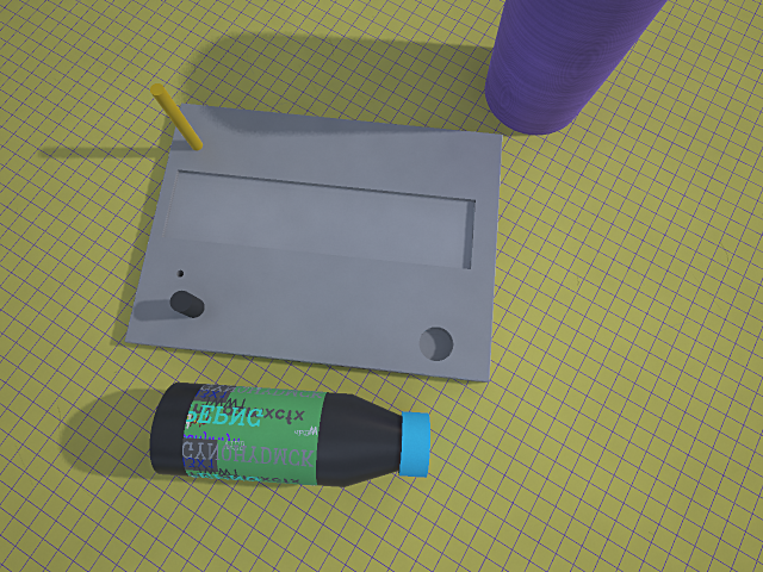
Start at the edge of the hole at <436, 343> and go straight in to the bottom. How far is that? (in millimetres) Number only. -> 7
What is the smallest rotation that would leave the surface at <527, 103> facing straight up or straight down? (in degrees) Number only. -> 87
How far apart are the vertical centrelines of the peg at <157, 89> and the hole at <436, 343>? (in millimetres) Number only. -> 185
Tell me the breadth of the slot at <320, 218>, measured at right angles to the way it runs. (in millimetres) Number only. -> 43
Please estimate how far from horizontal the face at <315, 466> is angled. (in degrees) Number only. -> 31
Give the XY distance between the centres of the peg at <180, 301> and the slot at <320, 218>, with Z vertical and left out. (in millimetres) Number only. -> 86
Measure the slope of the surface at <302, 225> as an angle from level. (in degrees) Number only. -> 0
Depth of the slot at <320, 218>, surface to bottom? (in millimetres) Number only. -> 3
